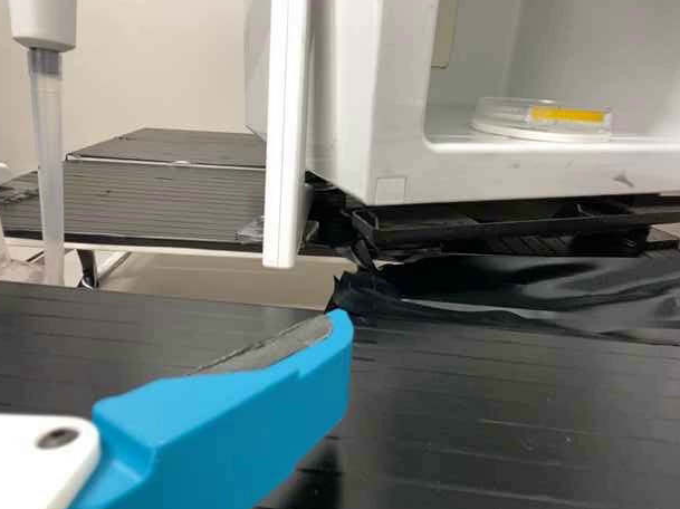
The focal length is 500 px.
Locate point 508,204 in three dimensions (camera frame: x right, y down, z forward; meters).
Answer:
(0.119, -0.035, 0.356)

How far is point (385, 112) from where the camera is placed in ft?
0.88

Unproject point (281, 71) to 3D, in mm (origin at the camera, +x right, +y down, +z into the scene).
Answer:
(-32, -102, 283)

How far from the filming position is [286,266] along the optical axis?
0.29 metres

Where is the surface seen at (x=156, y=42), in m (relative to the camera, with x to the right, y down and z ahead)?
(-0.329, -0.380, 0.914)

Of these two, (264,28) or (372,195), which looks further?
(264,28)

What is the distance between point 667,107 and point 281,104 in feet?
1.06

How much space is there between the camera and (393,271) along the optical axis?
0.32 m

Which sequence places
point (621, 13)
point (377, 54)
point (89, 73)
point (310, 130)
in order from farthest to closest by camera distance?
point (89, 73) → point (621, 13) → point (310, 130) → point (377, 54)

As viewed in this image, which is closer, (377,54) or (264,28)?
(377,54)

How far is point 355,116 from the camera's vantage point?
282mm

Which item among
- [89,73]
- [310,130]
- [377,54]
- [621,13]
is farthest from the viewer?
[89,73]

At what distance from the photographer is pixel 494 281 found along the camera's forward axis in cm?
33.3

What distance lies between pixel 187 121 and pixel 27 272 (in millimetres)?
713

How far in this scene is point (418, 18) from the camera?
0.26 metres

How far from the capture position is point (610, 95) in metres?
0.45

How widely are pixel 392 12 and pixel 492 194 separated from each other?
0.404 ft

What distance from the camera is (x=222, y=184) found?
52.4 cm

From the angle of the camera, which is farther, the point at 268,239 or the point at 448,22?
the point at 448,22

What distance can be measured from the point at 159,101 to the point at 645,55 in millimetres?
805

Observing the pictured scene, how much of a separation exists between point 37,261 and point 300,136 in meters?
0.20

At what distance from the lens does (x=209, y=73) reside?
3.052 ft

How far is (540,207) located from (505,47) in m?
0.27
